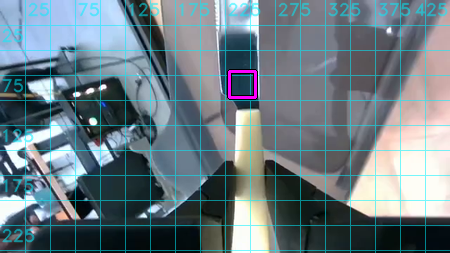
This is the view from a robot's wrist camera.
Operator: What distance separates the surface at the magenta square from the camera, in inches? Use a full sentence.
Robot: The estimated depth of the surface at the magenta square from the camera is 4 inches.
